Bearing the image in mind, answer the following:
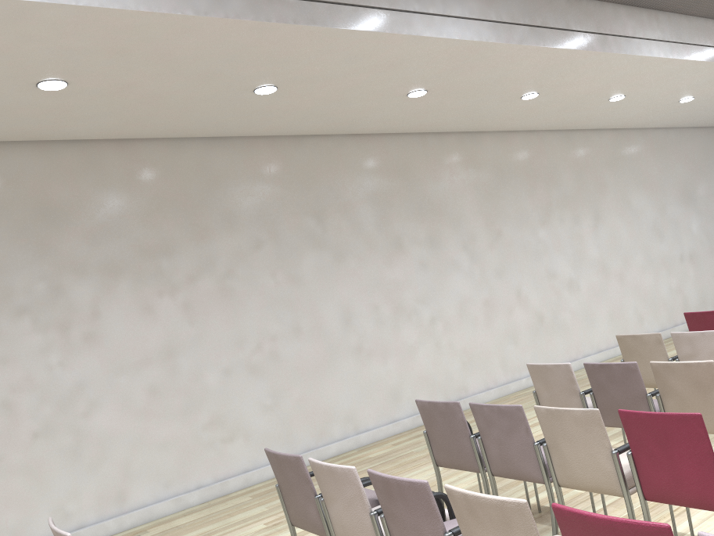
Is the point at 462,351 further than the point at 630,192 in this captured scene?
No

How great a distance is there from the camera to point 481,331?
897 cm

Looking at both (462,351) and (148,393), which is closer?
(148,393)

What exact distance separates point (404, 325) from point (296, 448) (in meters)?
1.99

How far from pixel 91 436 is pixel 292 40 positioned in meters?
3.81

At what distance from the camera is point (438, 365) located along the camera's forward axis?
334 inches

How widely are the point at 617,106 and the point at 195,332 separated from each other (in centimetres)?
630

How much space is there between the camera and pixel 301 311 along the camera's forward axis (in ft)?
24.5

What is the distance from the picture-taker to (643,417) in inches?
137

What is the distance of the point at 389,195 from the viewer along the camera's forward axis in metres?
8.36

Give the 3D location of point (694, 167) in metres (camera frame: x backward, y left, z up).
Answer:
(-12.55, -6.14, 1.83)

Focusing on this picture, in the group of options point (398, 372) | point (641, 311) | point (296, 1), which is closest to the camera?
point (296, 1)

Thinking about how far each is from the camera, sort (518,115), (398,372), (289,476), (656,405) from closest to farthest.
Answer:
(289,476)
(656,405)
(398,372)
(518,115)

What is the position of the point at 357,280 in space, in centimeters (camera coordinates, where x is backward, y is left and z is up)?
(-794, -1, -14)

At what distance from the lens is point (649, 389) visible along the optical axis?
25.9 feet

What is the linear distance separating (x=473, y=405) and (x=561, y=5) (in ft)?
12.5

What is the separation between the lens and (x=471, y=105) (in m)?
7.69

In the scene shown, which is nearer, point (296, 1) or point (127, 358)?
point (296, 1)

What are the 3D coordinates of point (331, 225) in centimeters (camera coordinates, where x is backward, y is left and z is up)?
(-783, 28, 48)

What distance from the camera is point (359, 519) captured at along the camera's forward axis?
3.52 metres

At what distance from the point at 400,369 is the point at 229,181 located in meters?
2.94

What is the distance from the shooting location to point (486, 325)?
903 centimetres

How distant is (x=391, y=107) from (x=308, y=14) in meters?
2.66
